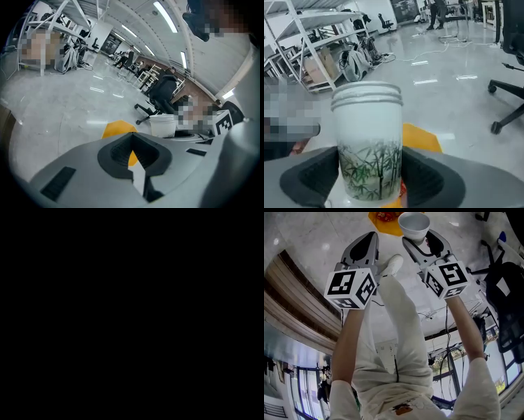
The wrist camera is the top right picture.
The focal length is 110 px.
Prompt: depth of the floor @ (461, 95)
Answer in cm. Format: JSON
Response: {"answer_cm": 76.9}

Prompt: depth of the spot at pixel (331, 115)
Answer in cm. Format: JSON
Response: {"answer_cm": 90.3}

Prompt: depth of the spot at pixel (311, 91)
Answer in cm. Format: JSON
Response: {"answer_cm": 123.5}

Prompt: depth of the spot at pixel (429, 33)
Answer in cm. Format: JSON
Response: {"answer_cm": 261.7}

Prompt: depth of the spot at pixel (319, 73)
Answer in cm. Format: JSON
Response: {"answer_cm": 106.4}

Prompt: depth of the spot at pixel (442, 104)
Answer in cm. Format: JSON
Response: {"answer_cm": 74.7}

